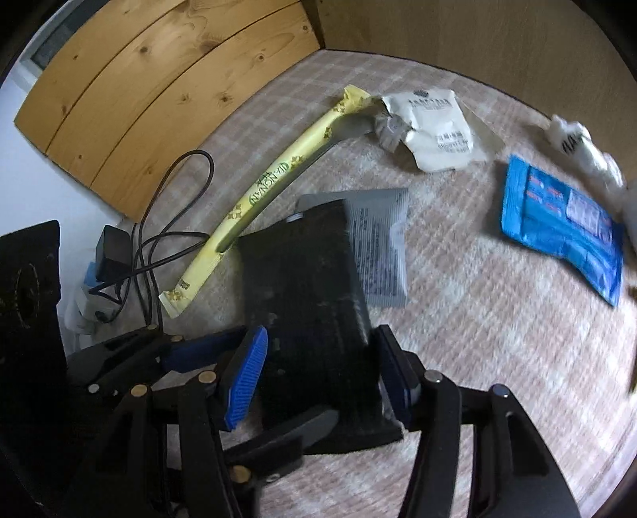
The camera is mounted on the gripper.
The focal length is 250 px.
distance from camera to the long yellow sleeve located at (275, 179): 17.1 cm
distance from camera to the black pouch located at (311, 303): 12.4 cm
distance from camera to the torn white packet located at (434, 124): 13.8 cm
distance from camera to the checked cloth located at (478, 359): 10.0 cm
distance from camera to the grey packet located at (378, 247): 12.8 cm
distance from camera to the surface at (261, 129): 21.5 cm
